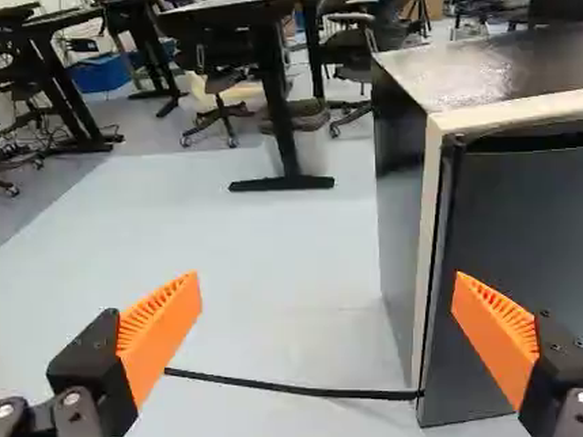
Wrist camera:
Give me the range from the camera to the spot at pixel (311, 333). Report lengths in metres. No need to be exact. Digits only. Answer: 1.07
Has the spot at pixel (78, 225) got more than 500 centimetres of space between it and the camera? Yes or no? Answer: No.
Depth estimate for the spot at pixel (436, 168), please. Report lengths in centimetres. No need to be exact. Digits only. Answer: 38
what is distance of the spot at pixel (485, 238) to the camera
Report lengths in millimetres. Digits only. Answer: 398
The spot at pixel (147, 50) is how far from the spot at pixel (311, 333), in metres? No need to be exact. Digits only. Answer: 3.52
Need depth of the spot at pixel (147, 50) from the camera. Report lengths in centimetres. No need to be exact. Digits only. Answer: 345
